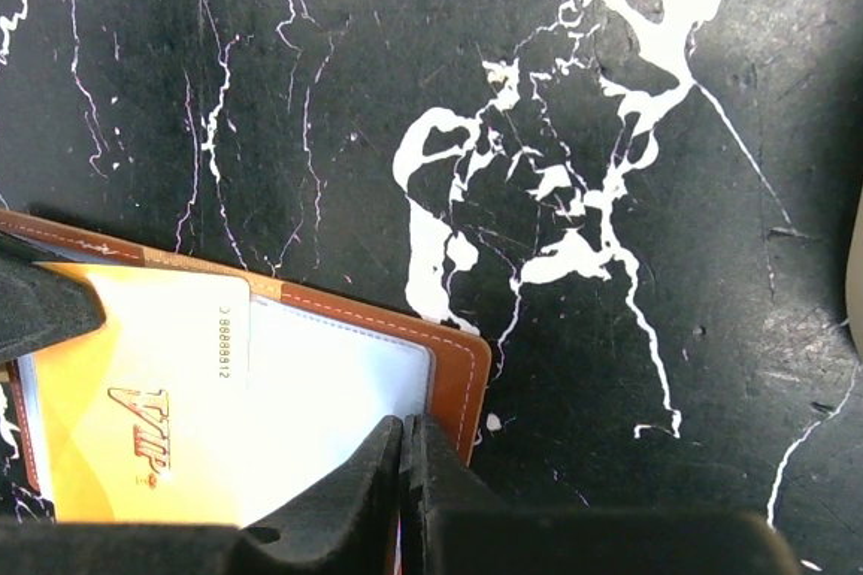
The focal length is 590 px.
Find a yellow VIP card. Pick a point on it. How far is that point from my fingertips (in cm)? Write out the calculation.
Where the fingertips would meet: at (403, 426), depth ≈ 14.9 cm
Yellow VIP card: at (141, 395), depth ≈ 16.3 cm
Forward = object depth - fingertip depth = 16.3 - 14.9 = 1.4 cm
Right of the fingertips ≈ -7.4 cm
Down from the fingertips ≈ -0.7 cm
Straight-line distance = sqrt(forward^2 + right^2 + down^2) = sqrt(1.4^2 + (-7.4)^2 + (-0.7)^2) = 7.6 cm
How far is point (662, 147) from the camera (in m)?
0.11
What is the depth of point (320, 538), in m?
0.07
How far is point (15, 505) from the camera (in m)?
0.24
